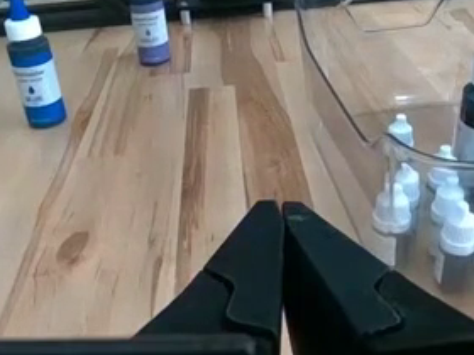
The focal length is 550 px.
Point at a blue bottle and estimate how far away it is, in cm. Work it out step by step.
Pixel: (29, 48)
Edge pixels: (12, 62), (51, 52)
Size in the image = sqrt((51 - 12)**2 + (62 - 52)**2) = 40 px
Actual size ~ 3.3 cm
Distance from the camera = focal length * actual size / size in the image = 550 * 3.3 / 40 = 45.4 cm
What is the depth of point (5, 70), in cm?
62.5
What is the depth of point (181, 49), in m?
0.632
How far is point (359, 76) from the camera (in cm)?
52.6
